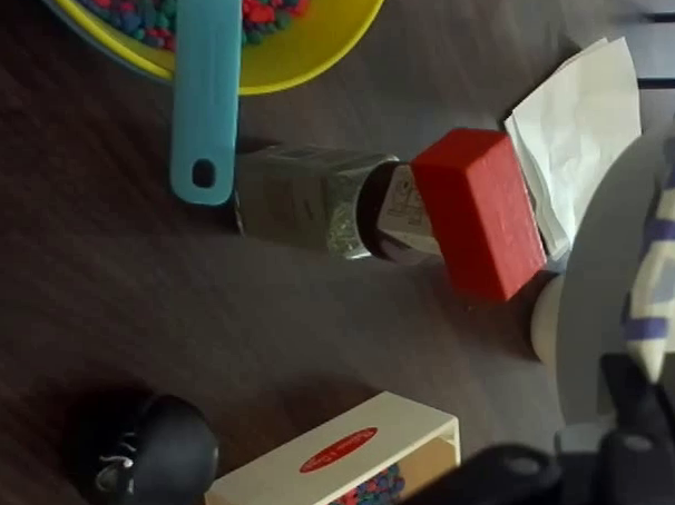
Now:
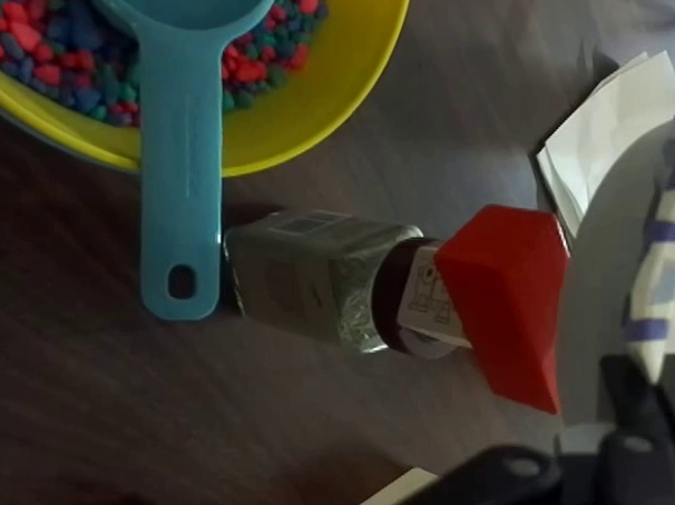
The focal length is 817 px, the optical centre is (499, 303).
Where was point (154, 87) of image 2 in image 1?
[187, 13]
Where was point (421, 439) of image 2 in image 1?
[392, 368]
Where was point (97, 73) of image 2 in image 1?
[139, 2]
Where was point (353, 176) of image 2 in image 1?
[341, 122]
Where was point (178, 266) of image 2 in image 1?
[201, 160]
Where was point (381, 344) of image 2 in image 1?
[364, 251]
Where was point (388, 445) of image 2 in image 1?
[361, 369]
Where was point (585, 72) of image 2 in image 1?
[550, 52]
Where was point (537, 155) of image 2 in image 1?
[505, 121]
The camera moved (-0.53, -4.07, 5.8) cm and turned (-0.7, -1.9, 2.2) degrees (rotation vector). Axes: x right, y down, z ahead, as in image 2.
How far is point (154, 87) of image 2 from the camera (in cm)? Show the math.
Same point in image 1: (187, 13)
Lens distortion: small
Corrected for the turn = (187, 13) rotated by (0.7, 1.9, -2.2) degrees = (205, 17)
Shift in y = 17 − 87 = -70 px
Pixels from centre = 17 − 303 = -286 px
Depth = (focal length × move down − pixels from centre × move ahead) / shift = (817 × (-4.07) − (-286) × 5.8) / (-70) = (-3325.19 − (-1658.8)) / (-70) = -1666.39 / (-70) = 23.8 cm
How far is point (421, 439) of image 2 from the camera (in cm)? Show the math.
Same point in image 1: (392, 368)
Lens distortion: small
Corrected for the turn = (392, 368) rotated by (0.7, 1.9, -2.2) degrees = (422, 361)
Shift in y = 361 − 439 = -78 px
Pixels from centre = 361 − 303 = 58 px
Depth = (focal length × move down − pixels from centre × move ahead) / shift = (817 × (-4.07) − 58 × 5.8) / (-78) = (-3325.19 − 336.4) / (-78) = -3661.59 / (-78) = 46.9 cm
